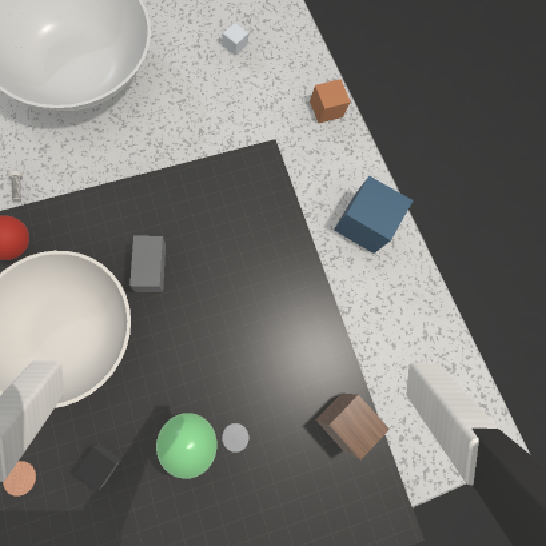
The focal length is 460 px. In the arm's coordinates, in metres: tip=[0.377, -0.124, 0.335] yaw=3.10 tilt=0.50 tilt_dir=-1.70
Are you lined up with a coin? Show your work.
Coin: at (235, 437)
Spot straight below the gripper: (218, 379)
Error right in the image ≈ 0.015 m
Error up in the image ≈ -0.046 m
Image right, in the arm's axes = (cos(yaw), sin(yaw)) = (cos(3.10), sin(3.10)) = (-0.999, 0.042)
Image up, in the arm's axes = (-sin(yaw), cos(yaw)) = (-0.042, -0.999)
Move = error right × image right + error up × image up = 0.015 × (-0.999, 0.042) + (-0.046) × (-0.042, -0.999) = (-0.013, 0.047) m
Target = tip + move = (0.377, -0.124) + (-0.013, 0.047) = (0.364, -0.077) m
Length of the move = √((-0.013)² + 0.047²) = 0.049 m
Lined up (within 0.02 m)? 0.049 ≥ 0.02, so no
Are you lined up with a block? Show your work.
Block: at (353, 425)
Spot straight below the gripper: (218, 379)
Error right in the image ≈ 0.101 m
Error up in the image ≈ -0.033 m
Image right, in the arm's axes = (cos(yaw), sin(yaw)) = (cos(3.10), sin(3.10)) = (-0.999, 0.042)
Image up, in the arm's axes = (-sin(yaw), cos(yaw)) = (-0.042, -0.999)
Move = error right × image right + error up × image up = 0.101 × (-0.999, 0.042) + (-0.033) × (-0.042, -0.999) = (-0.100, 0.037) m
Target = tip + move = (0.377, -0.124) + (-0.100, 0.037) = (0.277, -0.087) m
Length of the move = √((-0.100)² + 0.037²) = 0.107 m
Lined up (within 0.02 m)? 0.107 ≥ 0.02, so no
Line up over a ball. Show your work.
Ball: at (186, 445)
Spot straight below the gripper: (218, 379)
Error right in the image ≈ -0.024 m
Error up in the image ≈ -0.047 m
Image right, in the arm's axes = (cos(yaw), sin(yaw)) = (cos(3.10), sin(3.10)) = (-0.999, 0.042)
Image up, in the arm's axes = (-sin(yaw), cos(yaw)) = (-0.042, -0.999)
Move = error right × image right + error up × image up = -0.024 × (-0.999, 0.042) + (-0.047) × (-0.042, -0.999) = (0.026, 0.046) m
Target = tip + move = (0.377, -0.124) + (0.026, 0.046) = (0.403, -0.078) m
Length of the move = √(0.026² + 0.046²) = 0.053 m
Lined up before the move (within 0.02 m)? 0.053 ≥ 0.02, so no
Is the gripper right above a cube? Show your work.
Cube: at (373, 215)
Spot straight below the gripper: (218, 379)
Error right in the image ≈ 0.132 m
Error up in the image ≈ 0.140 m
Image right, in the arm's axes = (cos(yaw), sin(yaw)) = (cos(3.10), sin(3.10)) = (-0.999, 0.042)
Image up, in the arm's axes = (-sin(yaw), cos(yaw)) = (-0.042, -0.999)
Move = error right × image right + error up × image up = 0.132 × (-0.999, 0.042) + 0.140 × (-0.042, -0.999) = (-0.138, -0.134) m
Target = tip + move = (0.377, -0.124) + (-0.138, -0.134) = (0.239, -0.258) m
Length of the move = √((-0.138)² + (-0.134)²) = 0.192 m
Lined up (within 0.02 m)? 0.192 ≥ 0.02, so no
